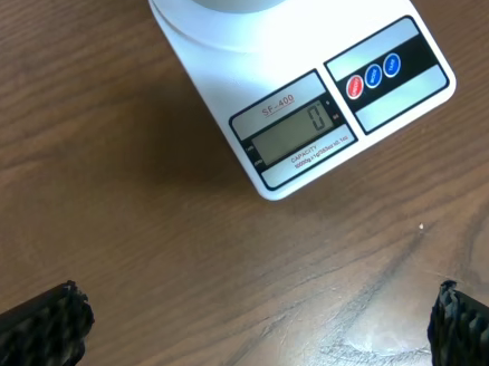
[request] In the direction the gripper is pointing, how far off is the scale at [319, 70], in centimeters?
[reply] 17.4 centimeters
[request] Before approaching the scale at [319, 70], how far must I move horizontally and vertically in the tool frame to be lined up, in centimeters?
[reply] 3.8 centimeters right / 3.3 centimeters up
